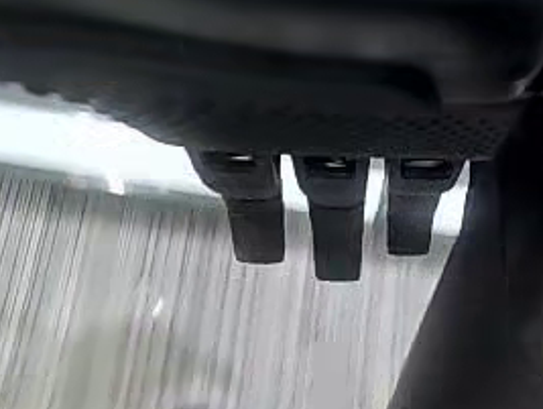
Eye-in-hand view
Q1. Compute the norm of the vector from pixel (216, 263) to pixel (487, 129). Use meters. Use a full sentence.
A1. The direct distance between pixel (216, 263) and pixel (487, 129) works out to 0.560 meters.

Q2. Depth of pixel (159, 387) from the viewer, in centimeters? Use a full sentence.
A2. Pixel (159, 387) appears at a camera distance of 57.5 centimeters.

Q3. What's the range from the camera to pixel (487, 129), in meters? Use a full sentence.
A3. The camera is separated from pixel (487, 129) by 0.068 meters.

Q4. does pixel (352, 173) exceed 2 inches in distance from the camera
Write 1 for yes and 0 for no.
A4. 1

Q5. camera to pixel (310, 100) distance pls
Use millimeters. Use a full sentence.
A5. The distance from the camera to pixel (310, 100) is 68 millimeters.

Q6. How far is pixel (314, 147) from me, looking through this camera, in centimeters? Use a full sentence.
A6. Pixel (314, 147) is at a depth of 7.9 centimeters.

